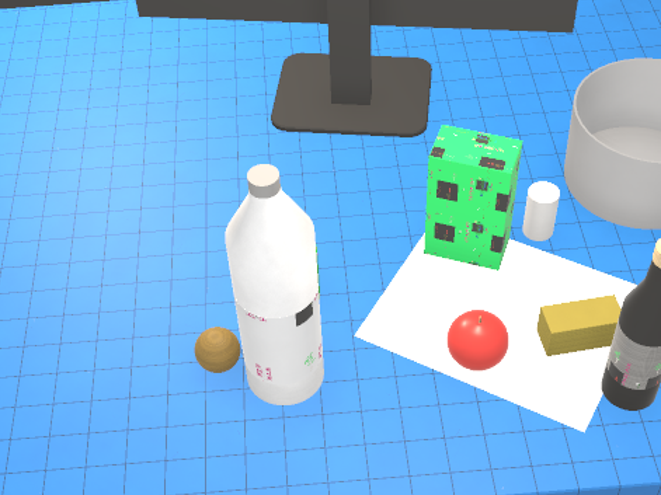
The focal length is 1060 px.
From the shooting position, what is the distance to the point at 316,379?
1.174 meters

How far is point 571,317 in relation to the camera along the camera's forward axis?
119.2 centimetres

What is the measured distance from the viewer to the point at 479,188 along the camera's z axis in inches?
47.74

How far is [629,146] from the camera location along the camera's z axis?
1.438m

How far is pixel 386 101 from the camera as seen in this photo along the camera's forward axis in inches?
59.46

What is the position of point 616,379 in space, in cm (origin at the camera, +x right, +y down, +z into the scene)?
(30.6, 14.1, 113.3)

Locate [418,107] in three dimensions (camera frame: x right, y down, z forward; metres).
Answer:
(0.124, -0.197, 1.499)

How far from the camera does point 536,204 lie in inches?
50.71

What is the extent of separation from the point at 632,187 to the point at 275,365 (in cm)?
49.8

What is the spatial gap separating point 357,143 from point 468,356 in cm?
41.8

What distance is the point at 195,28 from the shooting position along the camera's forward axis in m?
1.661

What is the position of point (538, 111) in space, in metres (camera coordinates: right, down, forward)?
(0.292, -0.191, 1.500)

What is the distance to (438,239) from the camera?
1296 mm

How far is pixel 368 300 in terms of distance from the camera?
1276 mm
